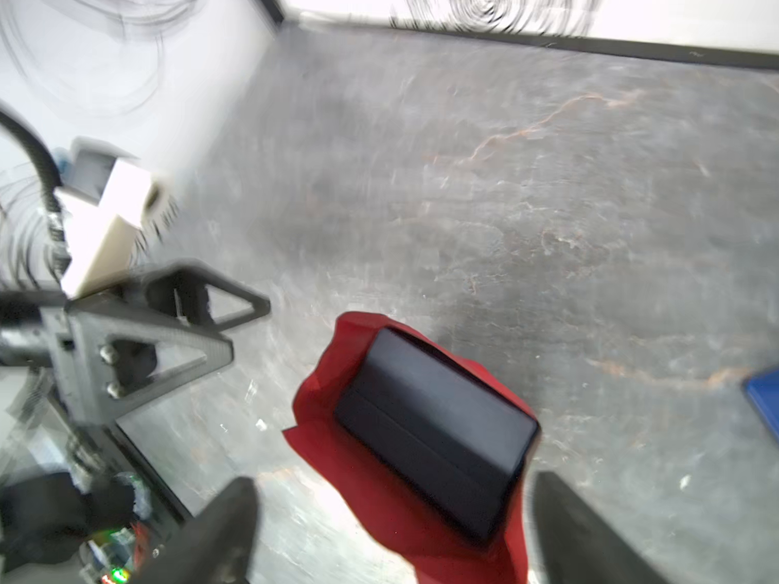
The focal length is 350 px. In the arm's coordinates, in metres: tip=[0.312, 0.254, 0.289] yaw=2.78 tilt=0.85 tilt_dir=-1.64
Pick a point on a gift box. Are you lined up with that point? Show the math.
Gift box: pixel (434, 435)
Where the gripper would land, going straight down: (464, 454)
Gap right in the image ≈ -0.020 m
Gap up in the image ≈ 0.010 m
Image right, in the arm's axes = (cos(yaw), sin(yaw)) = (cos(2.78), sin(2.78)) = (-0.935, 0.354)
Image up, in the arm's axes = (-sin(yaw), cos(yaw)) = (-0.354, -0.935)
Move = gap right × image right + gap up × image up = -0.020 × (-0.935, 0.354) + 0.010 × (-0.354, -0.935) = (0.015, -0.016) m
New position = tip + move = (0.312, 0.254) + (0.015, -0.016) = (0.327, 0.238) m
Distance to move = √(0.015² + (-0.016)²) = 0.022 m
Lined up (within 0.02 m)? 0.022 ≥ 0.02, so no
